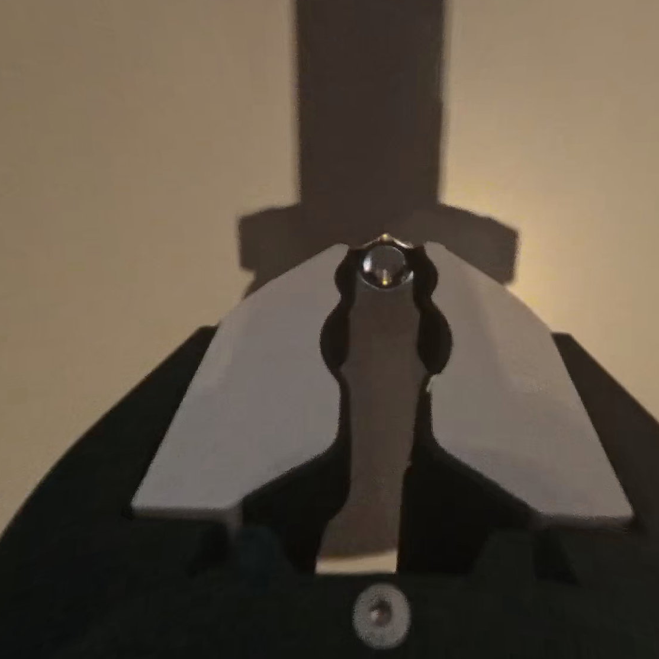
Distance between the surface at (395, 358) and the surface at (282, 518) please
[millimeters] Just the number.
112
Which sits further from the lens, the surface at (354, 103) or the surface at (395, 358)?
surface at (395, 358)
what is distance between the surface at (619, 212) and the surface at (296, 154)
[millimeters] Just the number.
111
